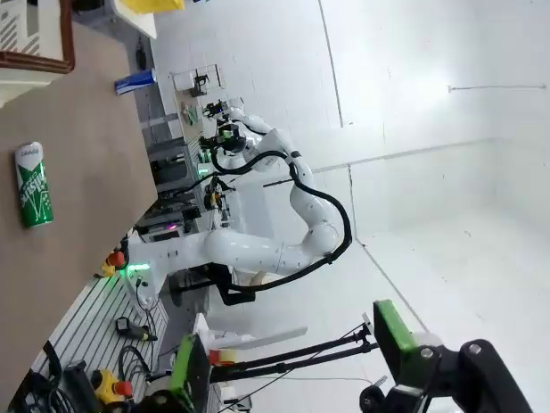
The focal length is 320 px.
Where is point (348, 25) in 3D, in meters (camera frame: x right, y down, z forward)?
(0.864, -2.128, 3.331)

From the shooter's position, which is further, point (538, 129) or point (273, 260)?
point (538, 129)

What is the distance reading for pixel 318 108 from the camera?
3699 mm

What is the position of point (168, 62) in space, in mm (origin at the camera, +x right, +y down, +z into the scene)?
(-1247, -1696, 3409)

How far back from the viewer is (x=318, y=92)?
142.76 inches

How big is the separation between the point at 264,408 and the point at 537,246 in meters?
3.58

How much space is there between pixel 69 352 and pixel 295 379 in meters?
2.18

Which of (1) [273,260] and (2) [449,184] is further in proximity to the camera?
(2) [449,184]

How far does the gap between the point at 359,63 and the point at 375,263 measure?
240.0 centimetres

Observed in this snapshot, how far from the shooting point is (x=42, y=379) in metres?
0.43

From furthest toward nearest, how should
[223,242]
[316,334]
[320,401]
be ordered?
[316,334] > [320,401] > [223,242]

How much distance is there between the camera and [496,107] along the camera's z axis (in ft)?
11.93

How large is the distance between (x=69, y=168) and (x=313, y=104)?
3390mm

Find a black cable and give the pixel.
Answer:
[346, 225]

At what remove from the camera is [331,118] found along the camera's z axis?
3741mm

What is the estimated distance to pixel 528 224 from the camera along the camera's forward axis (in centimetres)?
344.3

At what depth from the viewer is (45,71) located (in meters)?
0.25

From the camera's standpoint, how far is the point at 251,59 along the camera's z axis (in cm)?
345.9
